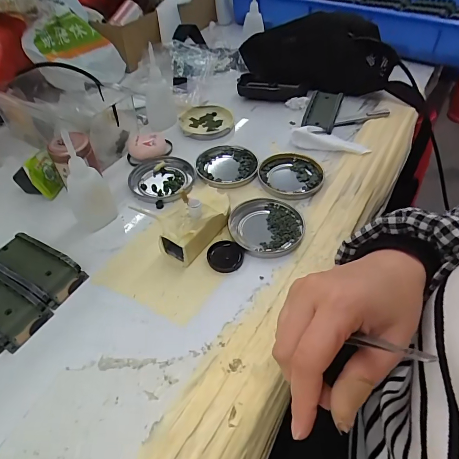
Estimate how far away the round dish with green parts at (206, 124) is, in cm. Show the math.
Opposite edges: (179, 125), (234, 120)
True size ≈ 8.1 cm
Size in pixels = √((234 - 179)² + (125 - 120)²) = 55 px
Focal length ≈ 350 px
Depth = focal length · true size / size in pixels = 350 · 8.1 / 55 = 51.5 cm
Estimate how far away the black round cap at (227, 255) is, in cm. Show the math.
Opposite edges: (206, 256), (243, 256)
True size ≈ 3.7 cm
Size in pixels = 243 - 206 = 37 px
Depth = focal length · true size / size in pixels = 350 · 3.7 / 37 = 35.0 cm
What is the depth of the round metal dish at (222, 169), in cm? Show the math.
Opposite edges: (195, 166), (258, 166)
True size ≈ 8.0 cm
Size in pixels = 258 - 195 = 63 px
Depth = focal length · true size / size in pixels = 350 · 8.0 / 63 = 44.4 cm
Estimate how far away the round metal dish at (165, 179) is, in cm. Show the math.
Opposite edges: (128, 185), (195, 173)
True size ≈ 8.5 cm
Size in pixels = √((195 - 128)² + (185 - 173)²) = 68 px
Depth = focal length · true size / size in pixels = 350 · 8.5 / 68 = 43.8 cm
